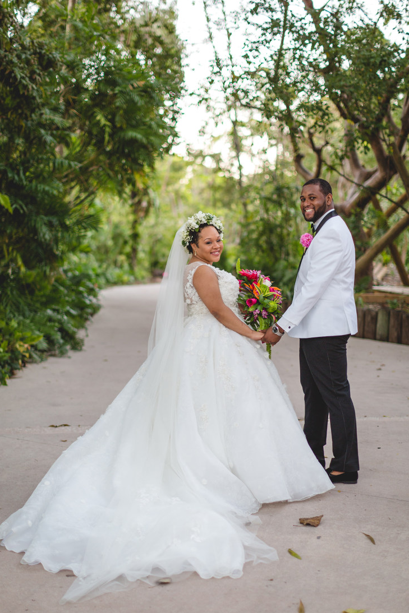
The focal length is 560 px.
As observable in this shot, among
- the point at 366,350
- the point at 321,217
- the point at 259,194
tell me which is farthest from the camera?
the point at 259,194

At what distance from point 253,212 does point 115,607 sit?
1330cm

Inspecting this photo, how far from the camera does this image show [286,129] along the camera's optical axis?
12.4 m

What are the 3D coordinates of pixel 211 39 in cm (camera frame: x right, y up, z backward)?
(12, 488, -1027)

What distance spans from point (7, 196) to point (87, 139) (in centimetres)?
274

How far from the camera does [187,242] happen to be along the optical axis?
3911mm

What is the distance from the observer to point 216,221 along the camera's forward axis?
3.95m

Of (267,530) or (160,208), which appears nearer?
(267,530)

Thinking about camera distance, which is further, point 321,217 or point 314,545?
point 321,217

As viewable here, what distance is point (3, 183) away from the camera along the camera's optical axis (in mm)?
7947

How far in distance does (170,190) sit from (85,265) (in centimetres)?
2183

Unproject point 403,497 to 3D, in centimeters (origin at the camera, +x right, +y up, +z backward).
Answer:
(129, -125, -364)

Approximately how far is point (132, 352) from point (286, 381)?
9.93 feet

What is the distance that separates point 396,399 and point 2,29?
619 cm

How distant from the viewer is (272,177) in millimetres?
14034

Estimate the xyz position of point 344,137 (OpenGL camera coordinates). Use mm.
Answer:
(2618, 3158, -10506)

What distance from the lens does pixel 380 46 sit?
7.75 m

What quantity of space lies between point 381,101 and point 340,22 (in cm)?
153

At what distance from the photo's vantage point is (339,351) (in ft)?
12.6

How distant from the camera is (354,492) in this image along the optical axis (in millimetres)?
3735

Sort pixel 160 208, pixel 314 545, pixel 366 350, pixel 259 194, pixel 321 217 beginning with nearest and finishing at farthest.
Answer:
pixel 314 545
pixel 321 217
pixel 366 350
pixel 259 194
pixel 160 208

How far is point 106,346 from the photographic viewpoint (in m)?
9.92

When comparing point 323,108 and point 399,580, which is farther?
point 323,108
